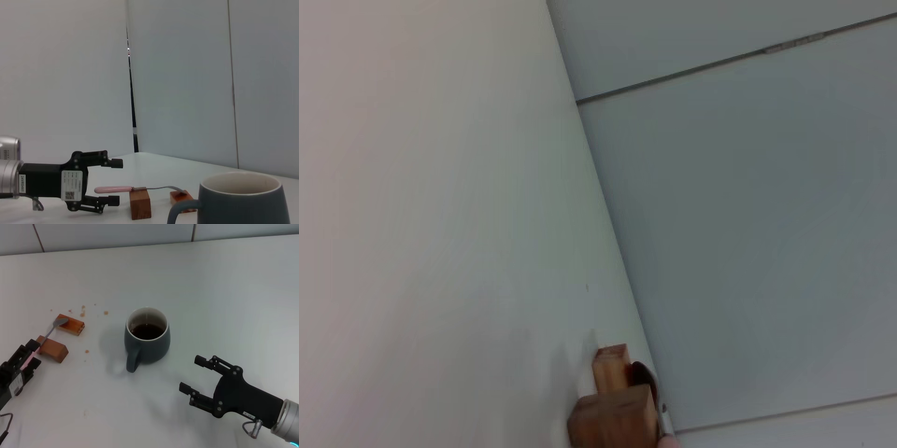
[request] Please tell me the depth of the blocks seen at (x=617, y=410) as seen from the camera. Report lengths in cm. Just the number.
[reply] 19.9
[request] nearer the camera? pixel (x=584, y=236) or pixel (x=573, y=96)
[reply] pixel (x=584, y=236)
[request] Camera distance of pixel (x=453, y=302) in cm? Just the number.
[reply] 13.5
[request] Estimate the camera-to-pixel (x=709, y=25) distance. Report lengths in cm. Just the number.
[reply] 44.5
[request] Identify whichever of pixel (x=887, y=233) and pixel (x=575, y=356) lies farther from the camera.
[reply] pixel (x=887, y=233)
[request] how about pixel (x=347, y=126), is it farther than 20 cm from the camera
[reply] no
